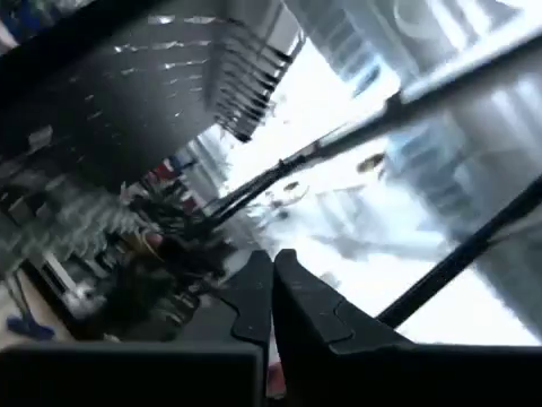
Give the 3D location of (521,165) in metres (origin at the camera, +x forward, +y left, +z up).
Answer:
(2.530, -1.635, 0.248)

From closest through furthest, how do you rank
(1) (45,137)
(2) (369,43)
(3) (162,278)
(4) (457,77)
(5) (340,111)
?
(1) (45,137), (3) (162,278), (4) (457,77), (2) (369,43), (5) (340,111)

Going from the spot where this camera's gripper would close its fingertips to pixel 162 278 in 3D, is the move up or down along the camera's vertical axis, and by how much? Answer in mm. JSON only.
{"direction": "down", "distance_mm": 98}

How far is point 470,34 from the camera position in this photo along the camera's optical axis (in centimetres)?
230.1

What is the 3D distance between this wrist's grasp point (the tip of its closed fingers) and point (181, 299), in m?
0.495

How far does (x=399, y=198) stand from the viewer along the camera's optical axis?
3551 millimetres

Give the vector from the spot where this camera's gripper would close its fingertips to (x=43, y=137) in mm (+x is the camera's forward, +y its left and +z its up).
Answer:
(90, 132, 58)

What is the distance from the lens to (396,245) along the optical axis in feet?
12.402

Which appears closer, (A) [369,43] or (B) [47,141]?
(B) [47,141]

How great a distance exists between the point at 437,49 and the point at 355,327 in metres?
2.756

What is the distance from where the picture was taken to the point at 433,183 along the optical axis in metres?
2.797

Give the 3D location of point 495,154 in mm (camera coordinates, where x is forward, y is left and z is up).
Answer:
(2563, -1489, 328)

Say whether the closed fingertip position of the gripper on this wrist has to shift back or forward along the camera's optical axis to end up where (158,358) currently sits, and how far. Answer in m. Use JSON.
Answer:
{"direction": "back", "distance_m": 0.076}

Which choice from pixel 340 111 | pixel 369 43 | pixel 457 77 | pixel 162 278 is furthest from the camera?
pixel 340 111

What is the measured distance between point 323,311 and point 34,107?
178mm

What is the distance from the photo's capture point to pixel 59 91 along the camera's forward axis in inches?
6.92

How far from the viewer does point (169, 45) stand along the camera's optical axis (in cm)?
21.2

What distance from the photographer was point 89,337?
655 mm

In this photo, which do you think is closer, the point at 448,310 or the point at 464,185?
the point at 464,185

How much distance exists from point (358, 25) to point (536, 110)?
122.0cm

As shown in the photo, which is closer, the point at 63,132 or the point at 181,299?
the point at 63,132

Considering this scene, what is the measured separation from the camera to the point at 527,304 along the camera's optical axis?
291.6 centimetres

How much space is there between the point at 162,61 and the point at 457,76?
1795 millimetres

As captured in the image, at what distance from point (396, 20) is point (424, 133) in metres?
0.783

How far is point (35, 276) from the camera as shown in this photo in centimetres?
65.3

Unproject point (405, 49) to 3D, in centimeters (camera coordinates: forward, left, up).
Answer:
(247.9, -87.9, 101.3)
